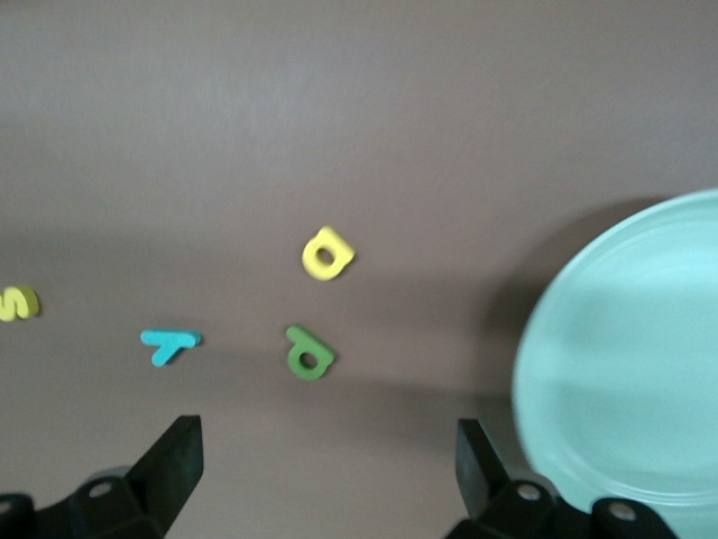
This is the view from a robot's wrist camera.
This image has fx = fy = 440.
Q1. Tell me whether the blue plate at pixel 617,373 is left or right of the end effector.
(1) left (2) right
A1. 2

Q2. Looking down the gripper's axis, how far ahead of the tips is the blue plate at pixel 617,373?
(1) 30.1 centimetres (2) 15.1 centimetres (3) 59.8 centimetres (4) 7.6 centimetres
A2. 4

